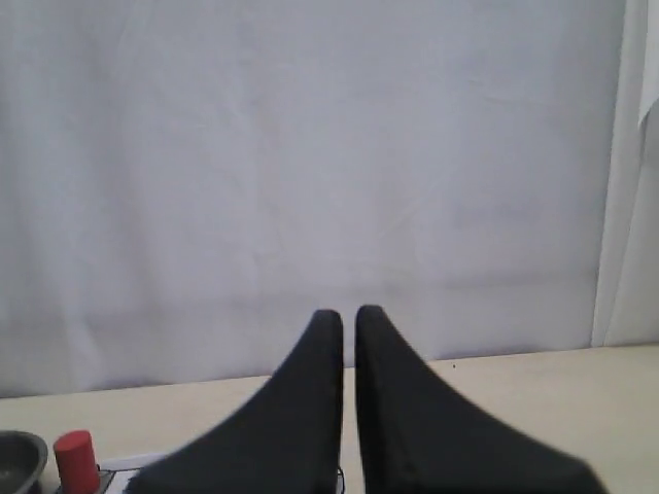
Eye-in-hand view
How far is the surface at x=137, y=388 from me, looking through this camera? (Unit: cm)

Looks like 72.2 cm.

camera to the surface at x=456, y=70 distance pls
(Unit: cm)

Depth: 64.4 cm.

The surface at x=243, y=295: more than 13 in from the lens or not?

yes

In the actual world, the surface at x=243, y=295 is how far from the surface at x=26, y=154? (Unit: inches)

About 13.0 in.

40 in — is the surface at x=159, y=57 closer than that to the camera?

yes

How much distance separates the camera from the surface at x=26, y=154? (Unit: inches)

I'd say 25.8 in.

